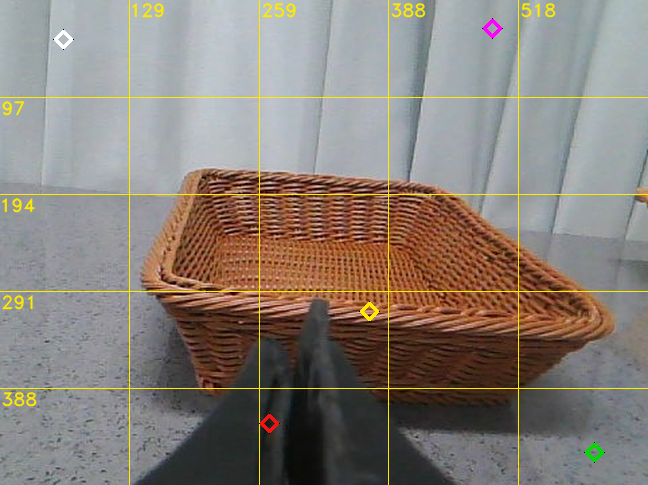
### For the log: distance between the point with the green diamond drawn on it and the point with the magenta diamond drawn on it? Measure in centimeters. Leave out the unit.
54.2

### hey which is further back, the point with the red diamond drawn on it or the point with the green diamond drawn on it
point with the green diamond drawn on it

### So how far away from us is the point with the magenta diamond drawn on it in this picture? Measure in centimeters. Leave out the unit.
75.4

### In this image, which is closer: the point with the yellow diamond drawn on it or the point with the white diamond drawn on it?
point with the yellow diamond drawn on it

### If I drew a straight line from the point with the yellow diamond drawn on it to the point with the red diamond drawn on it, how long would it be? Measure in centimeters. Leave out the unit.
21.7

